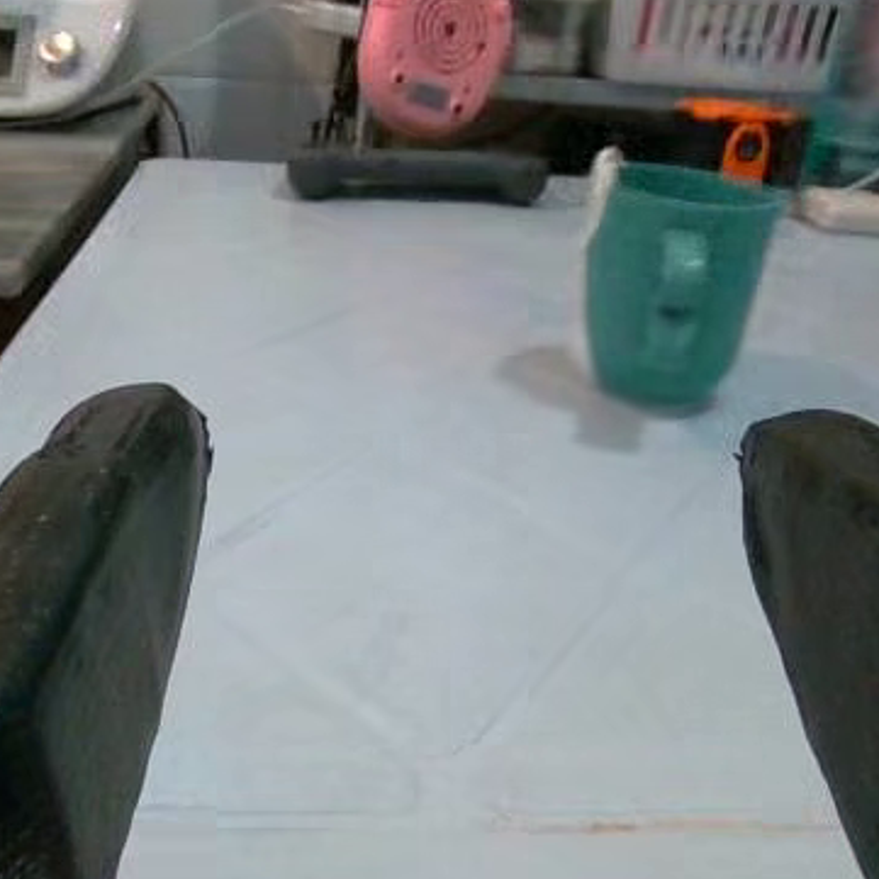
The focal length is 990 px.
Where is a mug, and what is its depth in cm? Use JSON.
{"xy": [670, 281], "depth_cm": 37.9}
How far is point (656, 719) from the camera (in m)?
0.251
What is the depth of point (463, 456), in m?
0.375
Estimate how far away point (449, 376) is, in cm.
44.5
